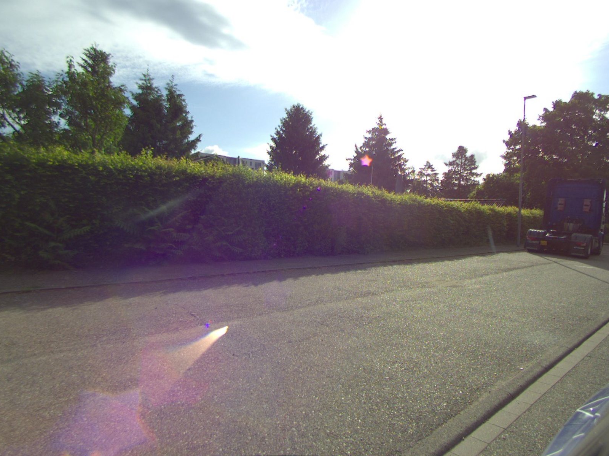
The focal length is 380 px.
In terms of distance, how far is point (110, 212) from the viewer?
7.58 metres

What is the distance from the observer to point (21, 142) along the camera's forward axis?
782 cm

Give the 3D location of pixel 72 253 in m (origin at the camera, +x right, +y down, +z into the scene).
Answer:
(-4.41, 0.46, 6.96)

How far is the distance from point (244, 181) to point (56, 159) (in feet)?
13.7

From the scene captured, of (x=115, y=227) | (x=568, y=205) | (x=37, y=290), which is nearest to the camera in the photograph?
(x=37, y=290)

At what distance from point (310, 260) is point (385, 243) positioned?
17.4ft

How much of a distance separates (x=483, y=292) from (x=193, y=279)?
578 cm

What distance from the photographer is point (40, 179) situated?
6.74m

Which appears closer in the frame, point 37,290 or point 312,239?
point 37,290

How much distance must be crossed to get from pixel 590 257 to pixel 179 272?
751 inches

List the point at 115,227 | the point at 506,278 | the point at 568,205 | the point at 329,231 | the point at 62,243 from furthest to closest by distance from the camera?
1. the point at 568,205
2. the point at 329,231
3. the point at 506,278
4. the point at 115,227
5. the point at 62,243

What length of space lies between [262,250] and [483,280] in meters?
5.49

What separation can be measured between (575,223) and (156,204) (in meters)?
22.2

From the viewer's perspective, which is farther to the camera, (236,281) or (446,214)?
(446,214)

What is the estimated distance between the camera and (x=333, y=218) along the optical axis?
12.2 meters

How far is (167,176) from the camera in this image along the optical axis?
8.43 metres

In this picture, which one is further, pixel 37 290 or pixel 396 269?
pixel 396 269

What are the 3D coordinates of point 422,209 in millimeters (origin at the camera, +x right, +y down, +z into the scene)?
(4881, -720, 15932)

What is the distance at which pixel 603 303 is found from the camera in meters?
7.56

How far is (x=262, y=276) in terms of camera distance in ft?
25.7

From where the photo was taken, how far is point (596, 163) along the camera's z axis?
37317 millimetres

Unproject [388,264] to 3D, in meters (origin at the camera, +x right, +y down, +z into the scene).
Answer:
(2.32, 0.99, 10.73)

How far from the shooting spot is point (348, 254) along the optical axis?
12077 millimetres
